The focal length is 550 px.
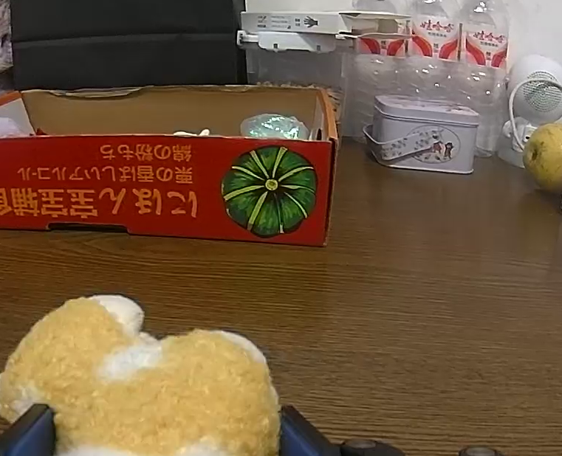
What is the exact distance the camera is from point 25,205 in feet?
1.135

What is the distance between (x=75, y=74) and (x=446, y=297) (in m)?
0.441

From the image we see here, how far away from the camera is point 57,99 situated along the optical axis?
1.762 feet

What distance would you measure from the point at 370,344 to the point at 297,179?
0.118m

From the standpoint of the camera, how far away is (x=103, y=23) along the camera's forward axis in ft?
1.716

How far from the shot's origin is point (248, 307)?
280 mm

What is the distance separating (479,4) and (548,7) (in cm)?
11.0

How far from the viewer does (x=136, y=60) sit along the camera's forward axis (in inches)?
21.01

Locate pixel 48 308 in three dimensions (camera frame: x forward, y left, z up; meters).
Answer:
(0.264, 0.120, -0.041)

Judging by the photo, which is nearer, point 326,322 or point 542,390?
point 542,390

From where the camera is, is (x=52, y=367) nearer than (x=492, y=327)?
Yes

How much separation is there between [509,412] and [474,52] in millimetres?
462

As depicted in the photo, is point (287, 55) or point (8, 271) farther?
point (287, 55)

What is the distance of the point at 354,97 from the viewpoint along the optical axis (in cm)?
59.4

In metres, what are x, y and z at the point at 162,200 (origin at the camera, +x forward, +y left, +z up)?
(0.342, 0.074, 0.018)

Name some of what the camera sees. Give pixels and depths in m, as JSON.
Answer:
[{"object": "open red cardboard box", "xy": [117, 189], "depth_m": 0.340}, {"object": "pear", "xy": [547, 152], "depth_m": 0.479}, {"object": "tin", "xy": [424, 130], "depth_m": 0.522}]

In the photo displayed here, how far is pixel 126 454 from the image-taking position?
108 mm

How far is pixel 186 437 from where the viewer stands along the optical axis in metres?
0.112
